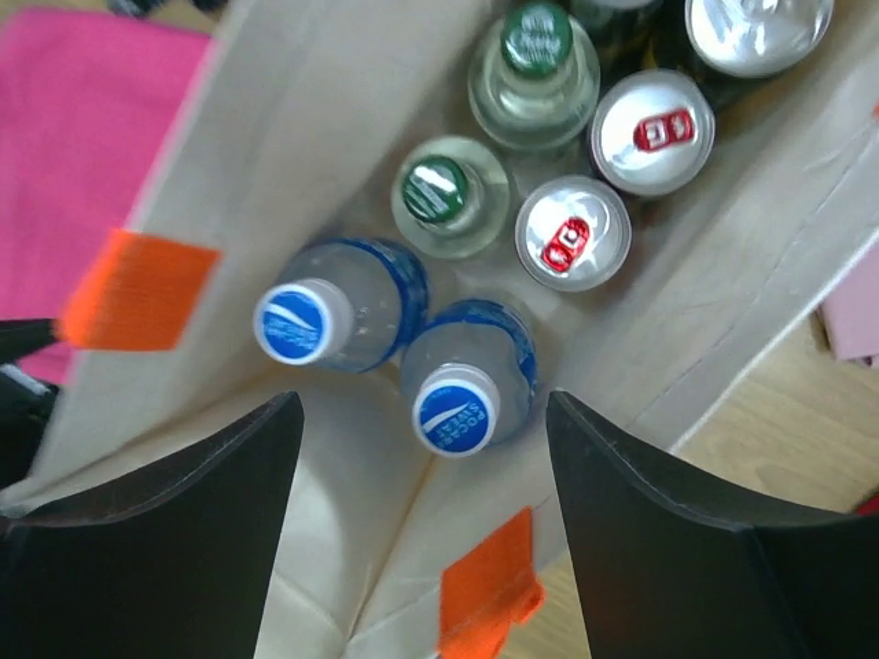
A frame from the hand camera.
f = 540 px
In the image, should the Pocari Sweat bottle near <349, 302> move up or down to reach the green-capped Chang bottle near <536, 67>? up
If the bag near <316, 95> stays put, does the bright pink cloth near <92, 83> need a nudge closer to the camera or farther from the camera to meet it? closer
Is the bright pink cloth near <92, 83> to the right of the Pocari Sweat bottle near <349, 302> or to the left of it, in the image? left
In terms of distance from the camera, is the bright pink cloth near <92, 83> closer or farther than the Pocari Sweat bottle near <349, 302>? farther
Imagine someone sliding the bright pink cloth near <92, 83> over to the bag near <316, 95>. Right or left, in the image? right
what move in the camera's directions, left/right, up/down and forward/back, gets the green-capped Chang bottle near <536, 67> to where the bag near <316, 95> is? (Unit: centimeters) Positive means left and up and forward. [7.7, -2.2, -2.6]
